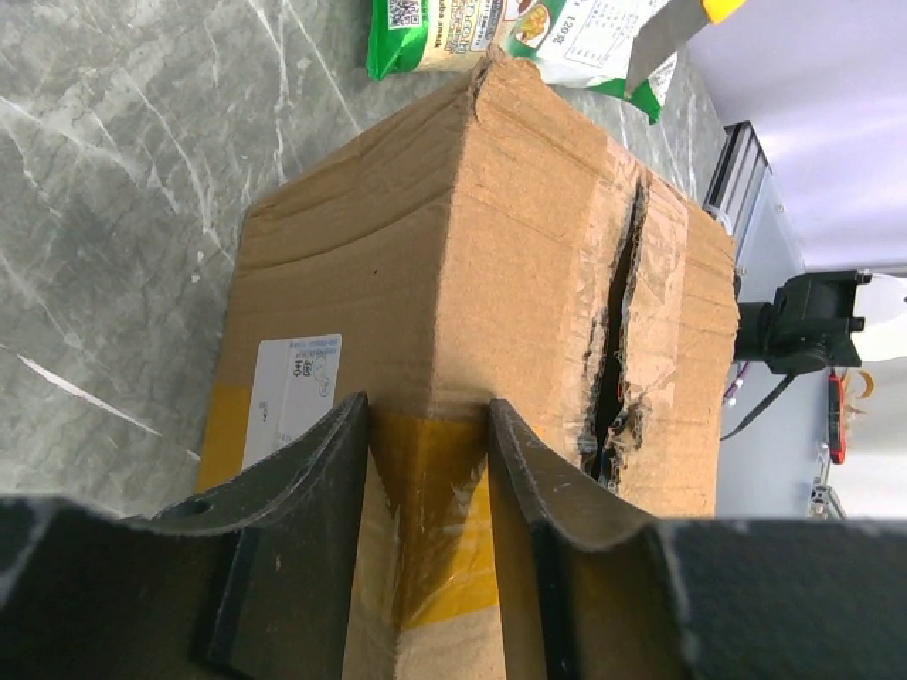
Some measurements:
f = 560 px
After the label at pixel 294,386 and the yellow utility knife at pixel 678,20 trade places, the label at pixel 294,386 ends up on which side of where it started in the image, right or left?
Right
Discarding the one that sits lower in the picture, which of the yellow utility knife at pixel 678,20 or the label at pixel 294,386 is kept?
The yellow utility knife
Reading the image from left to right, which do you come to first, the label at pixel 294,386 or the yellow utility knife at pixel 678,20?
The label
